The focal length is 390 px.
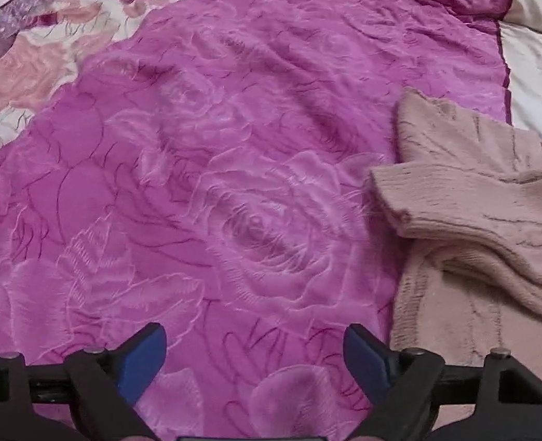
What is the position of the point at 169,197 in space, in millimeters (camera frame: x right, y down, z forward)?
(-61, -14, 230)

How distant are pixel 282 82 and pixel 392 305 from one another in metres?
0.212

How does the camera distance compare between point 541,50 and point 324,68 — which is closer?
point 324,68

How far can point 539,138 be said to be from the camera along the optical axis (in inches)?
13.82

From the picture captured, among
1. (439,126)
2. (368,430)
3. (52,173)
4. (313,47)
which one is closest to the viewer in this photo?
(368,430)

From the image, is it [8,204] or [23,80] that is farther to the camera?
[23,80]

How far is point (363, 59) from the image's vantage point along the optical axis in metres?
0.372

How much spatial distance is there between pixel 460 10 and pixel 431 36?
171mm

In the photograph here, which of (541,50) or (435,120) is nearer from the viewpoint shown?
(435,120)

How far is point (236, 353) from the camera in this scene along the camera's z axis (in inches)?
6.97

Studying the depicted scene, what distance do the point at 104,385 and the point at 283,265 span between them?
14.3cm

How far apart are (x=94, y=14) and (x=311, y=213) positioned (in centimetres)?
34.6

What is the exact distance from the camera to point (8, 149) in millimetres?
231

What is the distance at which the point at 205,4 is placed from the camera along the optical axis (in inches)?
16.74

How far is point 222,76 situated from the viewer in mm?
321

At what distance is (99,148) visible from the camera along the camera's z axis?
25.0 centimetres

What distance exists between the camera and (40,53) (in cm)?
31.4

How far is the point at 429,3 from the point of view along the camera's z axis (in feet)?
1.726

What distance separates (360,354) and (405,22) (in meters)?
0.509

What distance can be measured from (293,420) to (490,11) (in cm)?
67.7

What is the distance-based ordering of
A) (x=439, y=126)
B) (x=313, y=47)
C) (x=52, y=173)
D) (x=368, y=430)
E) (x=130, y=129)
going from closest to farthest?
(x=368, y=430)
(x=52, y=173)
(x=130, y=129)
(x=439, y=126)
(x=313, y=47)

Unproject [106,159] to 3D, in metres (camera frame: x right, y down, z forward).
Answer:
(-0.111, -0.043, 0.245)

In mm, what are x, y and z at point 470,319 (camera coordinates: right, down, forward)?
(120, 58, 206)
